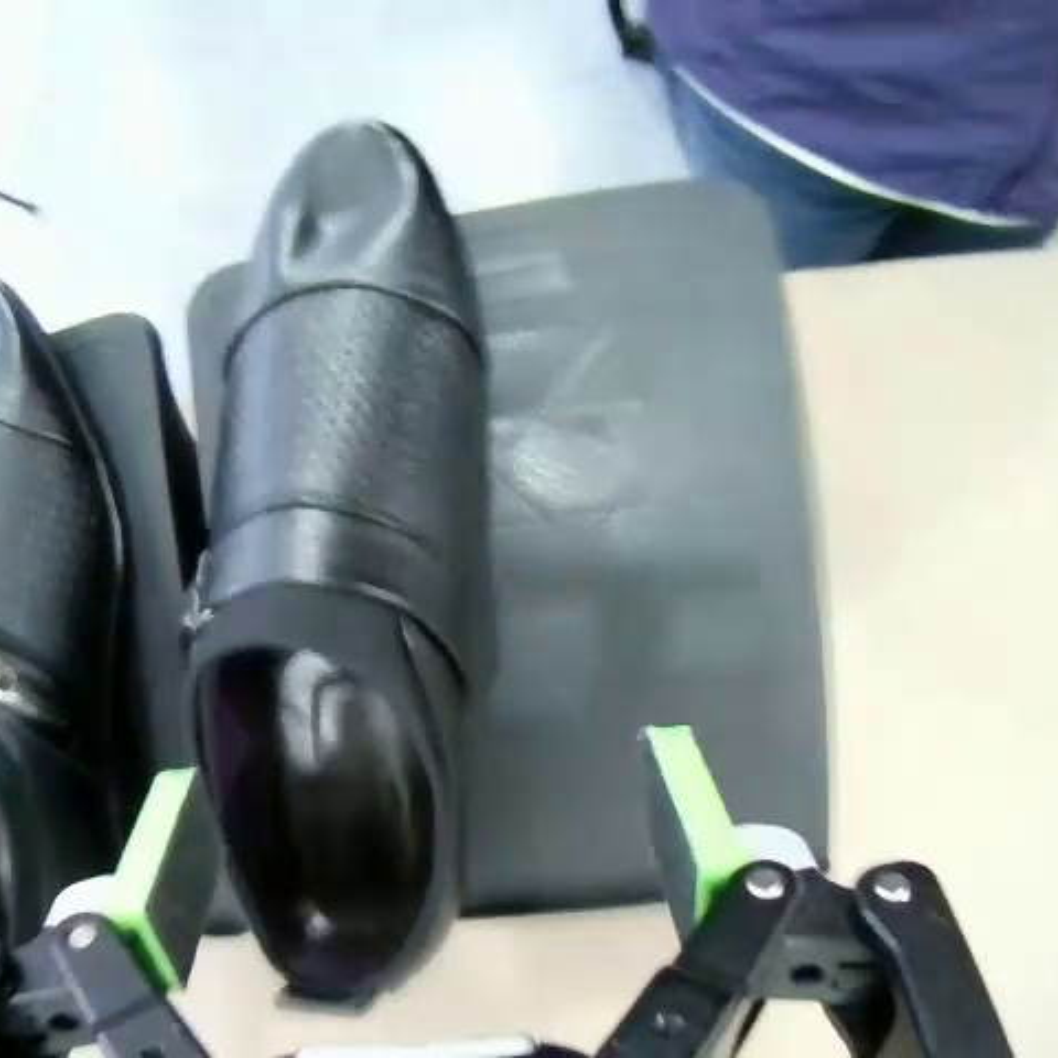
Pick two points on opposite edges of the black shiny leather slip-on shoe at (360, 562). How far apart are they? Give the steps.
Actual span ≈ 7.0 cm
Edges: (207, 555), (484, 568)
Apparent span = √((484 - 207)² + (568 - 555)²) = 277 px
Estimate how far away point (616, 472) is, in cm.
25.1
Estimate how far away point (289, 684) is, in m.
0.193
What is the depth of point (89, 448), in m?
0.276
